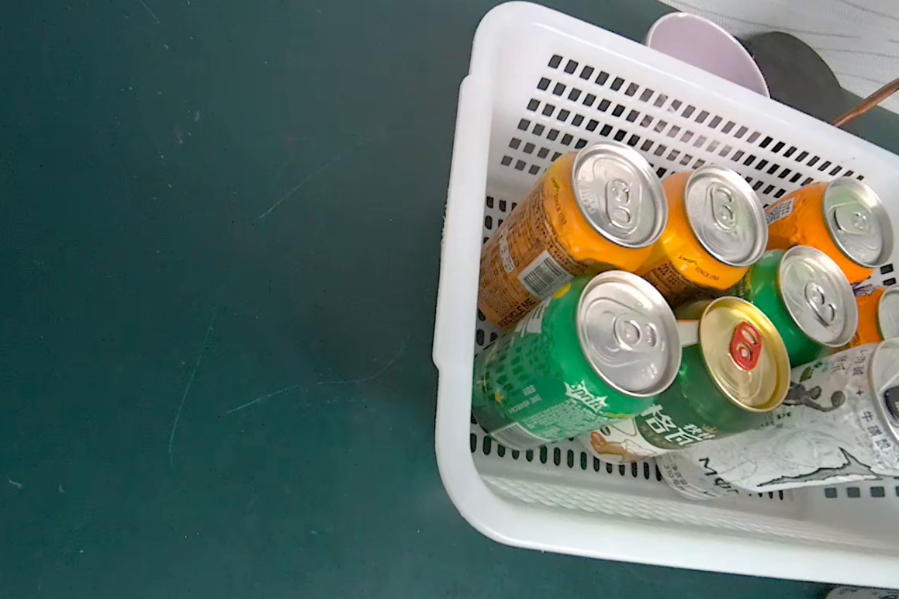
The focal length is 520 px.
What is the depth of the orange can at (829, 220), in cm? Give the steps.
Actual size ~ 6.7 cm
Opposite edges: (782, 199), (892, 248)
Size in pixels = sqrt((892 - 782)**2 + (248 - 199)**2) = 120 px
Distance from the camera = focal length * actual size / size in pixels = 520 * 6.7 / 120 = 29.0 cm
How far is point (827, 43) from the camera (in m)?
0.533
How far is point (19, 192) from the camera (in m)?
0.273
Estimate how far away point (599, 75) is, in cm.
31.4
